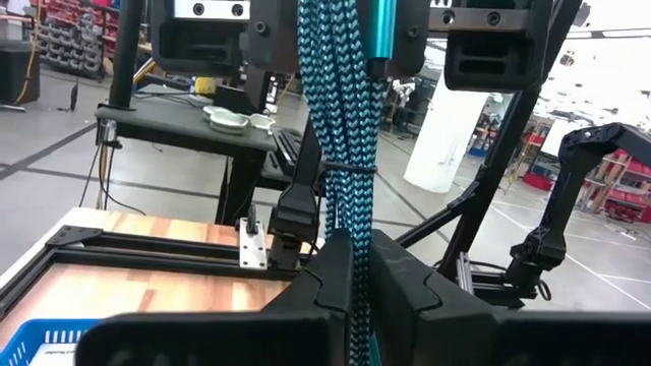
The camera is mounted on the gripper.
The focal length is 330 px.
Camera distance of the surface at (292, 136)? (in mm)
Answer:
1298mm.
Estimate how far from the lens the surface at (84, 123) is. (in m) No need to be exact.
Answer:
3.66m.
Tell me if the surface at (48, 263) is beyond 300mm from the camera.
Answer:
Yes.
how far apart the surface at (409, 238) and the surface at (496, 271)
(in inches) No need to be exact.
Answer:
15in.
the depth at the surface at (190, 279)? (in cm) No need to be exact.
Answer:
57cm.
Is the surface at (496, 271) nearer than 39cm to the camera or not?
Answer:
No.
